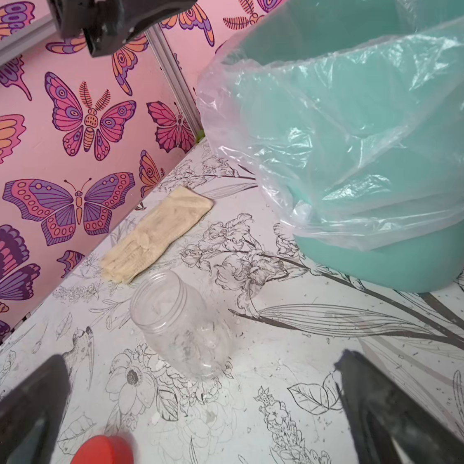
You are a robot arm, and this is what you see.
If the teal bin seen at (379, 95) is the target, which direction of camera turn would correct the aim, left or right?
right

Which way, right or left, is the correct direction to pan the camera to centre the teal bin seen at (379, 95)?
right

